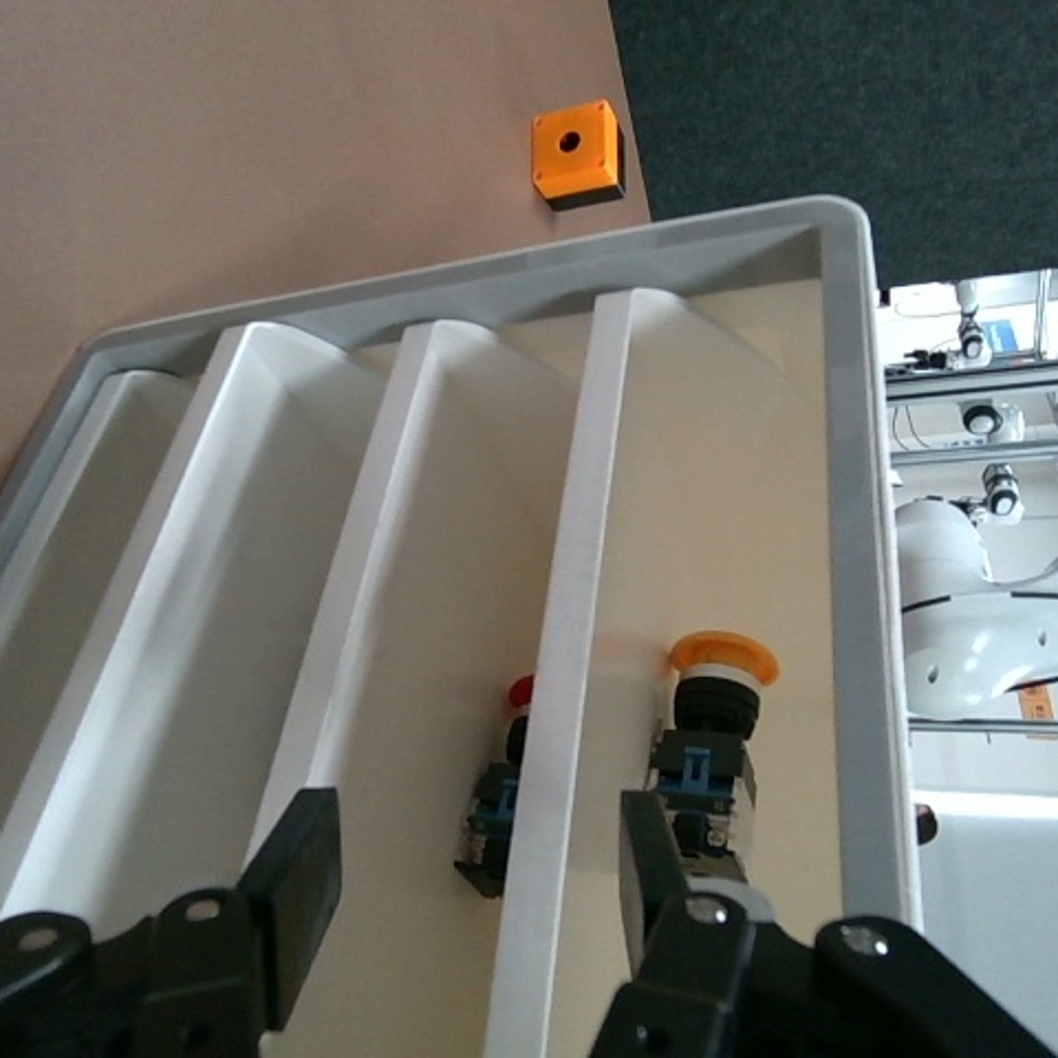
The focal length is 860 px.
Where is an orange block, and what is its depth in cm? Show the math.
Position in the image: (576, 155)
Edges: (568, 108), (587, 204)
Apparent size = √((587 − 568)² + (204 − 108)²) = 98 px
Actual size ≈ 8.9 cm
Distance = focal length × actual size / apparent size = 860 × 8.9 / 98 = 78.1 cm
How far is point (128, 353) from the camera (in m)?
0.325
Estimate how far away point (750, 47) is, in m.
1.506
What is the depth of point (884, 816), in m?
0.151
